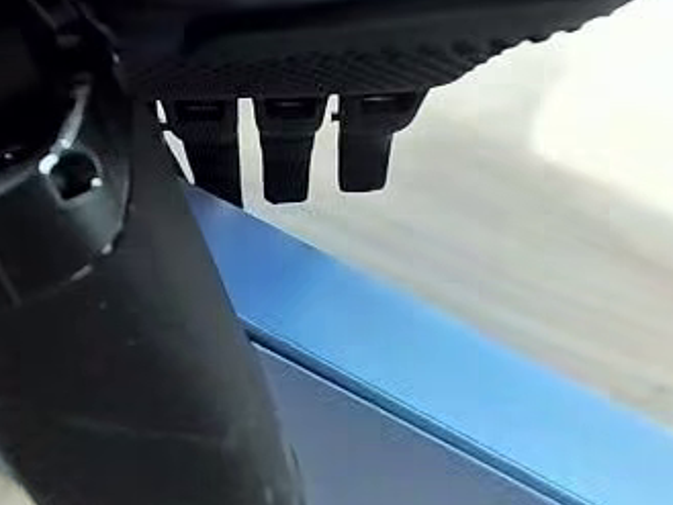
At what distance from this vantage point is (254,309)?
4.83 inches

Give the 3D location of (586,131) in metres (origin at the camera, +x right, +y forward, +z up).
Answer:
(0.088, 0.247, 0.043)

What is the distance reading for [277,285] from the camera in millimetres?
129

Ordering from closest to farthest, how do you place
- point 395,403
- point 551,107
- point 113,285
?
point 113,285 → point 395,403 → point 551,107

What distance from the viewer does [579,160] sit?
250mm

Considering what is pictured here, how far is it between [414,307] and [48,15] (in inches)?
3.97

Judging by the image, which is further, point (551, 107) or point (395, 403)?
point (551, 107)

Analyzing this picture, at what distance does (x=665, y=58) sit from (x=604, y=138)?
3.1 cm

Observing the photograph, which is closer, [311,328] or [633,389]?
[311,328]

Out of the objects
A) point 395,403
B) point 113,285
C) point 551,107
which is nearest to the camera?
point 113,285

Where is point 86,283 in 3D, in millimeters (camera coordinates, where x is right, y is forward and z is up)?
(-23, 55, -3)

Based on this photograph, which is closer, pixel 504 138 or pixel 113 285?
pixel 113 285

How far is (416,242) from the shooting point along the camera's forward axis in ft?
0.874

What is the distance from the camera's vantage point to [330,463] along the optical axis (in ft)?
0.465

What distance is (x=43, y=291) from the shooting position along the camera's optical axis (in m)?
0.053

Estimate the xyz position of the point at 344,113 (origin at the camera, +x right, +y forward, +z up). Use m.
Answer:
(0.001, 0.136, 0.030)

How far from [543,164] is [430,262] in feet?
0.183

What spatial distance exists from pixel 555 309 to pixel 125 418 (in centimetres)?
23.6

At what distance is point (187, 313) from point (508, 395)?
8.8 cm

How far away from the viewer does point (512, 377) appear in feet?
0.448

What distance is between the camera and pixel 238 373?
0.239 feet

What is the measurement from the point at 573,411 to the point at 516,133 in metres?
0.136

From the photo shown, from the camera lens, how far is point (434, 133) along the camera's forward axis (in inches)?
9.88
